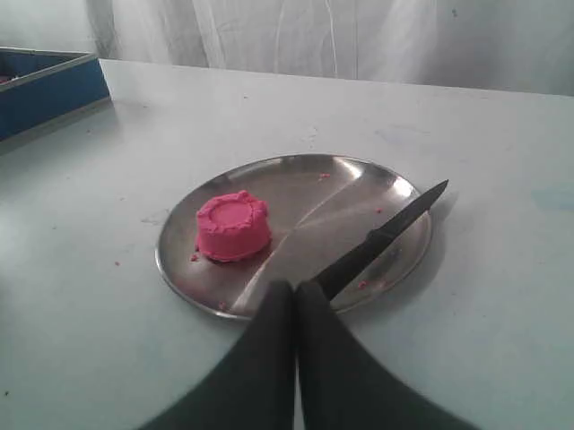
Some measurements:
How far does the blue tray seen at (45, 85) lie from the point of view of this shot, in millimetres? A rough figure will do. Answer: 817 mm
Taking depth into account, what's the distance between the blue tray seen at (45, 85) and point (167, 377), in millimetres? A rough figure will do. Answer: 694 mm
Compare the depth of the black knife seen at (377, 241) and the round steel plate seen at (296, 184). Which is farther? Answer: the round steel plate
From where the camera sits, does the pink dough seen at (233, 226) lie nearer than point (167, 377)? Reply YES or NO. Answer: NO
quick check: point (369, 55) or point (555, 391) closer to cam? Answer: point (555, 391)
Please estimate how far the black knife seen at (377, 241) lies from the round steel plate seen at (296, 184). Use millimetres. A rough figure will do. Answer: 155 mm
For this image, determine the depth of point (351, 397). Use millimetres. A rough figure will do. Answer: 65 mm
